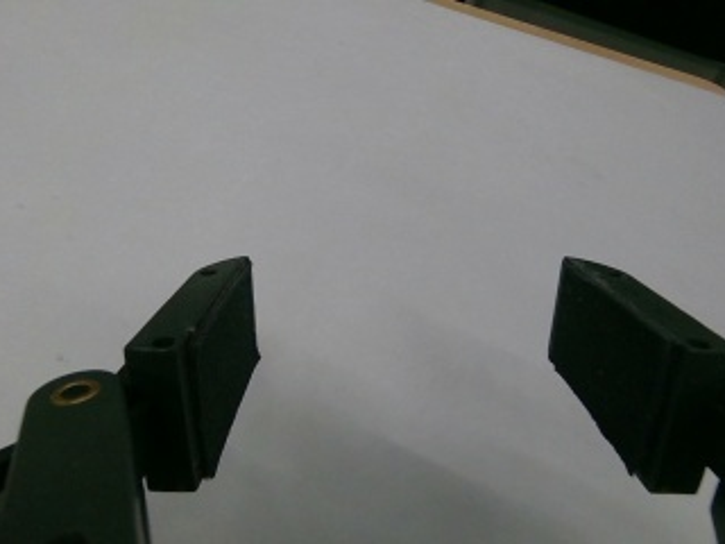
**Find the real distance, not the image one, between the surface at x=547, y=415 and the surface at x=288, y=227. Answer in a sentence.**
My estimate is 9.9 centimeters.

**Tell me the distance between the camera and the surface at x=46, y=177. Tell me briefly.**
Looks like 16.5 centimeters.

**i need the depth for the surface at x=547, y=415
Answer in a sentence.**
It's 13.6 centimeters away.

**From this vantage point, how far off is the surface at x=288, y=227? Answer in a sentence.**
The camera is 16.9 centimeters from the surface at x=288, y=227.

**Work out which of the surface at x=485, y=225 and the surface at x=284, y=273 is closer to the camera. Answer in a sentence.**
Pretty sure it's the surface at x=284, y=273.

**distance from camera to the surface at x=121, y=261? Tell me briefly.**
14.6 centimeters from the camera.

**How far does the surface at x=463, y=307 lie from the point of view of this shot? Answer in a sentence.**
Its depth is about 15.8 centimeters.

